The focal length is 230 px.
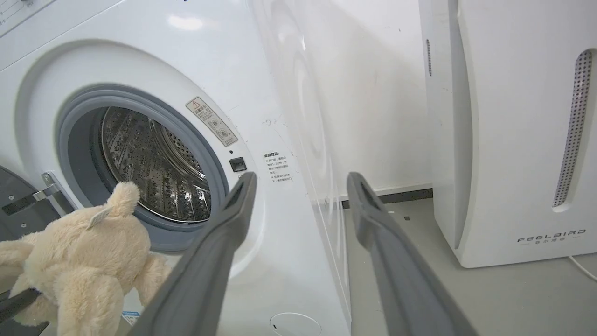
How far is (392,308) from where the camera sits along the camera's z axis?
6.6 centimetres

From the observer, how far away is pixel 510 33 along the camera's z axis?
34.0 cm

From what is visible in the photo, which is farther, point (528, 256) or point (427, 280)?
point (528, 256)

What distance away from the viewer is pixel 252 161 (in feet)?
1.141

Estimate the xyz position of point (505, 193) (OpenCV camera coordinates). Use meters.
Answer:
(0.421, 0.057, 0.452)

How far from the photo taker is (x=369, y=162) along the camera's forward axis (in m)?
0.844

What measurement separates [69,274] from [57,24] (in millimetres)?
319

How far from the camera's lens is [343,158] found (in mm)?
855

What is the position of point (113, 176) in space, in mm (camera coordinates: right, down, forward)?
(-426, 23, 519)

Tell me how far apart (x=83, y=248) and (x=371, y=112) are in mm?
762

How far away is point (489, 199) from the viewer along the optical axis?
0.464 meters

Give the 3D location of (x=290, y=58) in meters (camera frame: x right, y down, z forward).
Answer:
(-0.013, -0.189, 0.400)

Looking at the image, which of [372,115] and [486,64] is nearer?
[486,64]

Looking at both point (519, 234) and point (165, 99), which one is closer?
point (165, 99)

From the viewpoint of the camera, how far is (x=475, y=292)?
529 mm

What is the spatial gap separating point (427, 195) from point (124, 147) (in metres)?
0.972

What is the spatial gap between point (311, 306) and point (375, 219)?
0.454 m

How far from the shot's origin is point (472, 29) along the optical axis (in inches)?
13.86

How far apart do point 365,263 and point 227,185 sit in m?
0.521

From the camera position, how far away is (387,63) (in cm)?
69.8

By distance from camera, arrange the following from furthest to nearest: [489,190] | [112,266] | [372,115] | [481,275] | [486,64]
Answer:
[372,115]
[481,275]
[489,190]
[486,64]
[112,266]

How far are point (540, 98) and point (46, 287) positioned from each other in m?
0.734

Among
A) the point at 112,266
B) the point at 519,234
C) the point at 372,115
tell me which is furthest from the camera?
the point at 372,115
